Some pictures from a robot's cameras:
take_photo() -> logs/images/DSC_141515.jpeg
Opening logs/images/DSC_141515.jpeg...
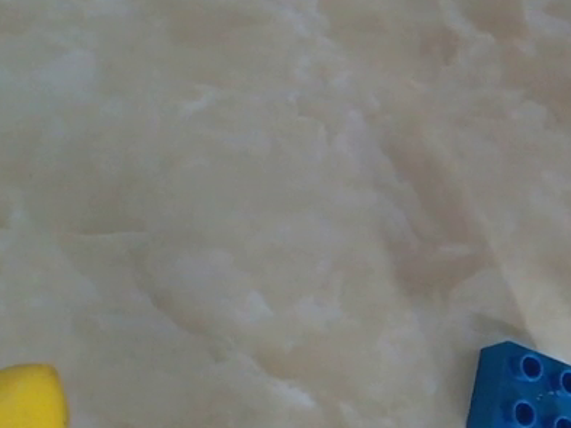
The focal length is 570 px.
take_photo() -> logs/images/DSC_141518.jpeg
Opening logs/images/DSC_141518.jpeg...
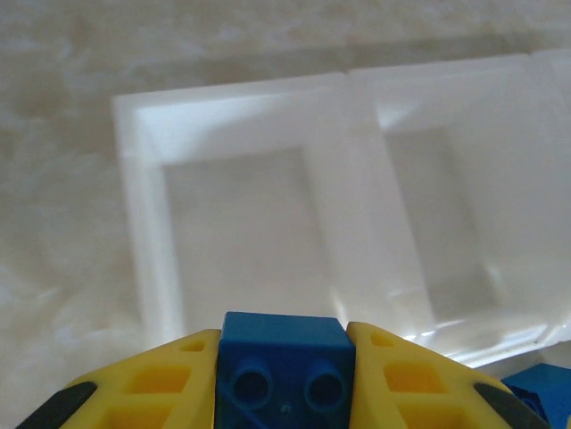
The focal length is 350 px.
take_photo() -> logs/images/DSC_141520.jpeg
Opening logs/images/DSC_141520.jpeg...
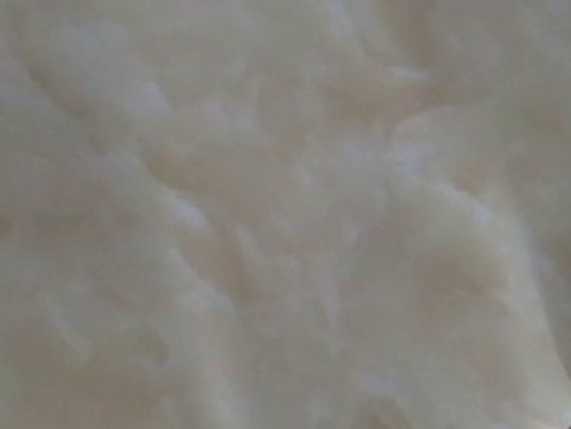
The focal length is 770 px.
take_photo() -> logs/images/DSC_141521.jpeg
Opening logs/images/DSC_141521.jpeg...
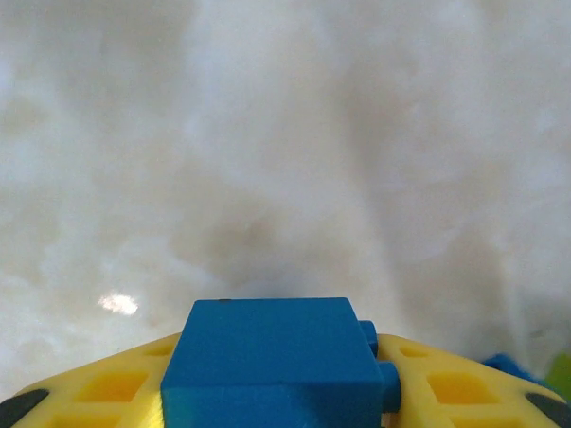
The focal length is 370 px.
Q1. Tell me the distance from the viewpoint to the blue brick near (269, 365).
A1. Around 69mm.

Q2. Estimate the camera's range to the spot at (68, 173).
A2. Roughly 104mm from the viewpoint.

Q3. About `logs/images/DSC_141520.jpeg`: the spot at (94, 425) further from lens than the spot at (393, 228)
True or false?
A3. false

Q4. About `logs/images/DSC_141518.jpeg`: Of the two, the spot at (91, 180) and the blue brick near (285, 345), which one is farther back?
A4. The spot at (91, 180), it's more distant.

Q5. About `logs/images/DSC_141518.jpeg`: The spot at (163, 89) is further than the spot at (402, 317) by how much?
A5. The spot at (163, 89) is 89mm farther back.

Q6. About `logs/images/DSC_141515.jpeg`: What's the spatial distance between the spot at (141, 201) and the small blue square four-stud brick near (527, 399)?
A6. The distance is about 153mm.

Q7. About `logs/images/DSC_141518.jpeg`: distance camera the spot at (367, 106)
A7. Close to 187mm.

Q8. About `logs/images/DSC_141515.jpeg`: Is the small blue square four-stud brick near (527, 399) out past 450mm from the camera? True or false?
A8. false

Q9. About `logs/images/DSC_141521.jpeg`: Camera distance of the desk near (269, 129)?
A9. I'd say 108mm.

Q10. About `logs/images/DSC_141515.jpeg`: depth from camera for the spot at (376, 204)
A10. The spot at (376, 204) sits about 230mm away.

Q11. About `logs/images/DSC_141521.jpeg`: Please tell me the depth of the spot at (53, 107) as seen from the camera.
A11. Looks like 101mm.

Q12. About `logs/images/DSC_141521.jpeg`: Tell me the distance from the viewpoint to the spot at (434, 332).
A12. 126mm or so.

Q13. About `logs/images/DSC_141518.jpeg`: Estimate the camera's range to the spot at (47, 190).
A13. Depth: 228mm.

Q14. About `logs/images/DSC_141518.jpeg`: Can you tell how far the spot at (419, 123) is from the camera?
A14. Maybe 260mm.

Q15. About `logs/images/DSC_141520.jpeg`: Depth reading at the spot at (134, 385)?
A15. 200mm.

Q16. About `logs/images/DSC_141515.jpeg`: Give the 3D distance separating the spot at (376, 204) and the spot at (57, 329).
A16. About 123mm apart.

